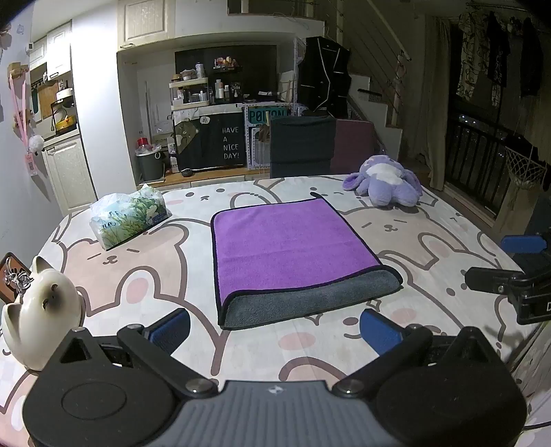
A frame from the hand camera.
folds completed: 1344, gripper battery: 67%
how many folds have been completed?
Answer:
1344 folds have been completed.
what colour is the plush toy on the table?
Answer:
the plush toy is light purple.
Give me the range from the camera to the tissue pack located at x=127, y=216. In metres, please. No need to be exact.
Answer:
approx. 0.49 m
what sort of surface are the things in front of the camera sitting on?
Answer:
a table with a patterned cover
Tell me which of the spot at pixel x=210, y=137 and the bunny-print cloth located at x=137, y=275 is more distant from the lens.
Answer:
the spot at pixel x=210, y=137
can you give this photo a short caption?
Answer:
cloth spread out on a table
Taking depth into account, what's the distance between the dark chair located at x=303, y=144 and the purple plush toy located at x=385, y=182, in metres? No need to be exact.
Answer:
approx. 0.83 m
